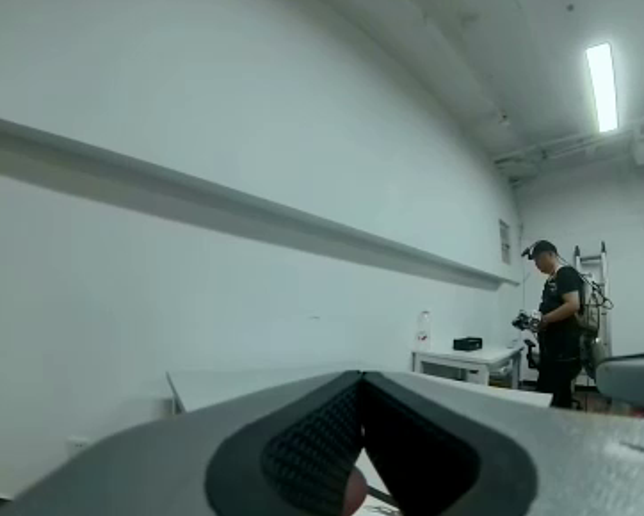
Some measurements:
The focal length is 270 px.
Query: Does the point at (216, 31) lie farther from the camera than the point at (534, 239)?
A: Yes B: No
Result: B
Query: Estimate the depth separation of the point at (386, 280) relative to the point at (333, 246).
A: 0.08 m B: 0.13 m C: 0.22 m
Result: C
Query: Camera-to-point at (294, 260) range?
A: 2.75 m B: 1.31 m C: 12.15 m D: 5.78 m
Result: B
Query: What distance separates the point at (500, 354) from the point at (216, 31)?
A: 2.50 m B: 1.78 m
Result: A
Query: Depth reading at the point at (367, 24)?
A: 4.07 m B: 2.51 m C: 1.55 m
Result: C
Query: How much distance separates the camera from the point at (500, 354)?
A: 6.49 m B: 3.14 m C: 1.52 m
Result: C
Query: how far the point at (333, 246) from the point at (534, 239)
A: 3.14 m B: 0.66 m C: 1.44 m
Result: A
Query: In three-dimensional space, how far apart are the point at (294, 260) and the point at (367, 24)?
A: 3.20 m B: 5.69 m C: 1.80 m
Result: C
